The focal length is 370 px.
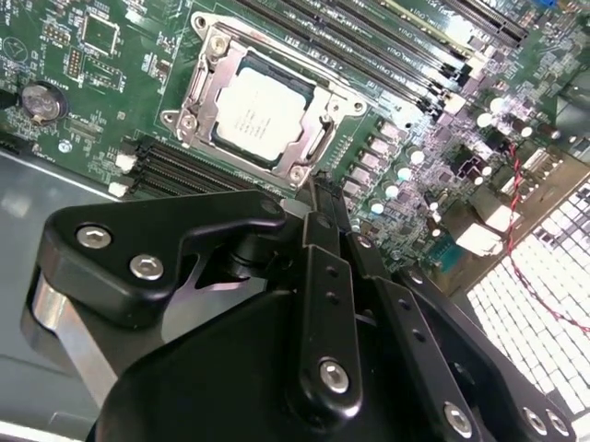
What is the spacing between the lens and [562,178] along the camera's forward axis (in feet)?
0.656

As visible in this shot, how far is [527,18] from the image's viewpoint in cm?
18.1

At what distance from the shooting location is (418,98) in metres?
0.199

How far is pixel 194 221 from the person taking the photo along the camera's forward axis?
0.298ft

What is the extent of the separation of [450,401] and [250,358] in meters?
0.038

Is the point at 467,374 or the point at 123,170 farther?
the point at 123,170

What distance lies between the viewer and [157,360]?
6.0cm

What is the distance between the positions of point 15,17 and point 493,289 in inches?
11.86

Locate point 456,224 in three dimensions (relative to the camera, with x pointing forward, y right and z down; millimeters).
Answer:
(229, 103, 3)

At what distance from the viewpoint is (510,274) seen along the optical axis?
21.0cm

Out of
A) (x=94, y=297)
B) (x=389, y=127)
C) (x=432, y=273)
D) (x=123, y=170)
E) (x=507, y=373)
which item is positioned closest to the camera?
(x=94, y=297)

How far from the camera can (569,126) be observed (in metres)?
0.205

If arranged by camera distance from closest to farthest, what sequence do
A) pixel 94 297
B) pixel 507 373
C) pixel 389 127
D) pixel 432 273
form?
1. pixel 94 297
2. pixel 507 373
3. pixel 389 127
4. pixel 432 273

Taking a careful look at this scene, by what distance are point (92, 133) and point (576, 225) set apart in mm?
274

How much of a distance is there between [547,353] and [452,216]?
9.3cm

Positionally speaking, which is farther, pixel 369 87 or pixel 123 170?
pixel 123 170

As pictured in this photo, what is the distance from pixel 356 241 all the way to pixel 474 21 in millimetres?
137

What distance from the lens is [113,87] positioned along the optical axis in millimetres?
203

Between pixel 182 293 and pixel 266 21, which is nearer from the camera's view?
pixel 182 293

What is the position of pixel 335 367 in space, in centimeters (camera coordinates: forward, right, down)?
(6.5, 0.7, 2.7)

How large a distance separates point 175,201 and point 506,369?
9.5 cm

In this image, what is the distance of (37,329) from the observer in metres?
0.077

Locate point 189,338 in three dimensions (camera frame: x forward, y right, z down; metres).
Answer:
(0.067, -0.019, 0.022)
